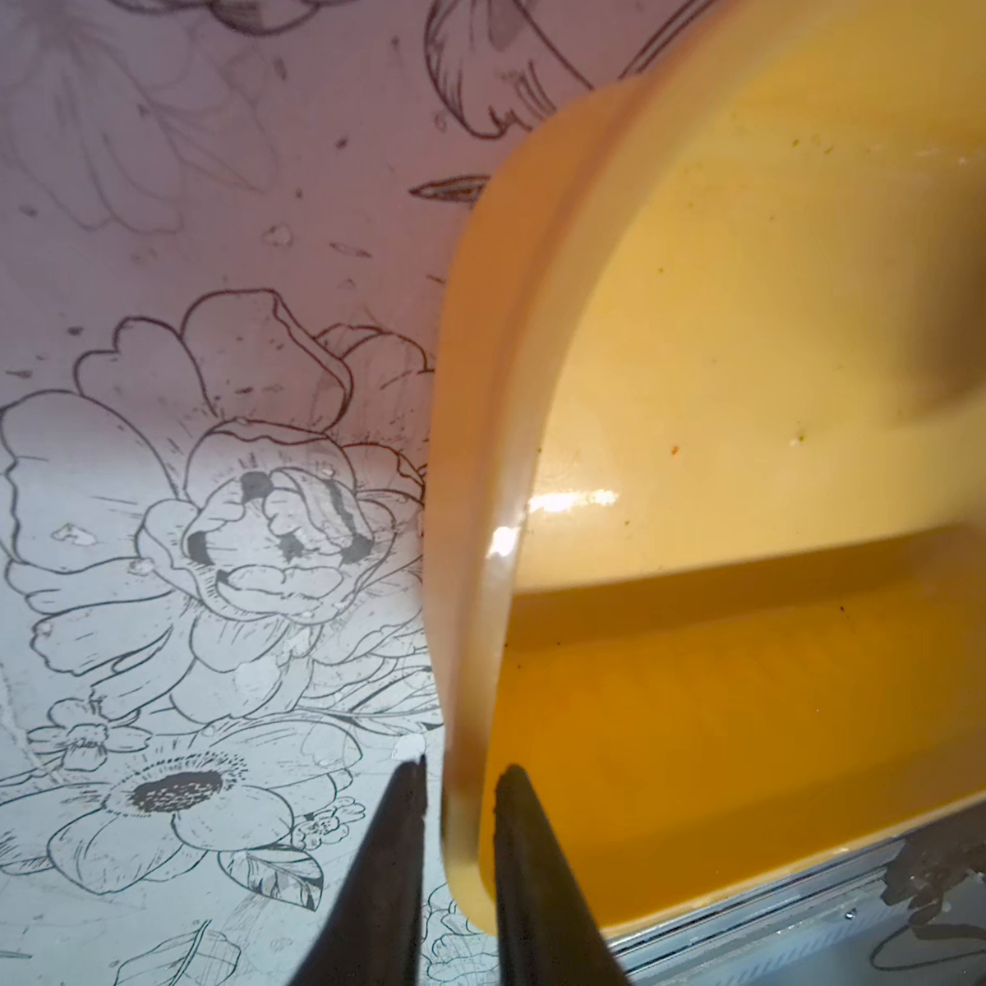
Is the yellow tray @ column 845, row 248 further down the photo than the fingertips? No
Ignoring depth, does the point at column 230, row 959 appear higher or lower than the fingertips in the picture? Lower
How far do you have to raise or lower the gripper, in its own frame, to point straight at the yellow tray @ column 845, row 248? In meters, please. Up: 0.075 m
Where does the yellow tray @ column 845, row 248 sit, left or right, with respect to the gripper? Right
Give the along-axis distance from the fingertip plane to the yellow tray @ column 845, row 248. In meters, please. About 0.081 m
